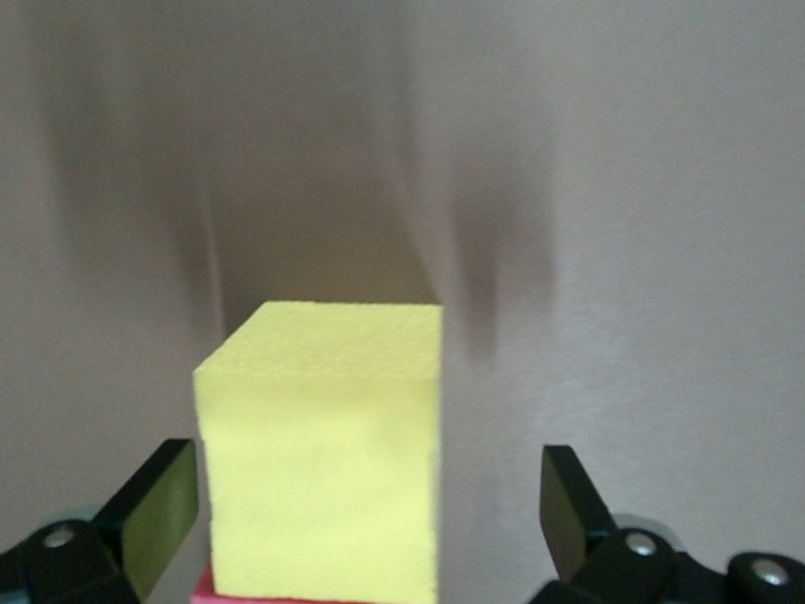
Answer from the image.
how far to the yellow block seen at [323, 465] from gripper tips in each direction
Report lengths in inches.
left 0.4, up 0.6 and back 1.0
